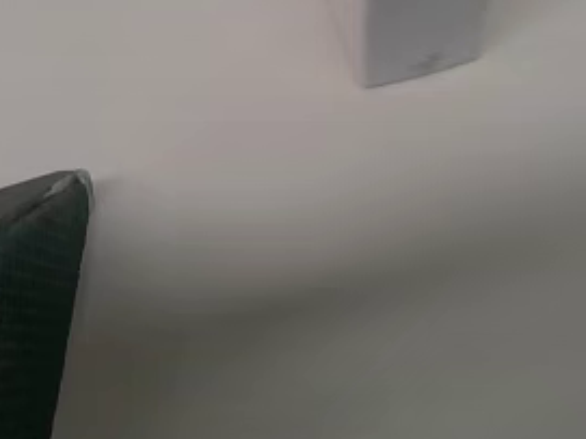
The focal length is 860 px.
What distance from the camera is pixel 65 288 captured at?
89 millimetres

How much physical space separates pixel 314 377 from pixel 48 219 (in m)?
0.033

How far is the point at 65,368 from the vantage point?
0.096 meters

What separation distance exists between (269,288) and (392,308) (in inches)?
0.55

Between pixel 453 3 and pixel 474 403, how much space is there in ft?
0.145

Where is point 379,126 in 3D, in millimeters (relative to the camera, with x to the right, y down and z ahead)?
(11, -12, 106)

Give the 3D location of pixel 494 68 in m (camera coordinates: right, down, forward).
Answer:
(0.026, -0.020, 0.108)

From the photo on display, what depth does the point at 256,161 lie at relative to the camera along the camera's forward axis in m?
0.105

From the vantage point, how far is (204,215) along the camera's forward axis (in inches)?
4.03

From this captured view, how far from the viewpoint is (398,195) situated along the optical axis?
0.102 meters

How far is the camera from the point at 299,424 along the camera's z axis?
3.62 inches

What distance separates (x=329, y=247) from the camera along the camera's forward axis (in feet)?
0.329

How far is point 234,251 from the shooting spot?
101mm

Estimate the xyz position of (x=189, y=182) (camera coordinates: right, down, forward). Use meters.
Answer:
(-0.013, -0.005, 0.104)

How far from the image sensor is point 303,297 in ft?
0.321

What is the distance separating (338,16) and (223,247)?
3.3 centimetres

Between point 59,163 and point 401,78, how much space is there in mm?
44
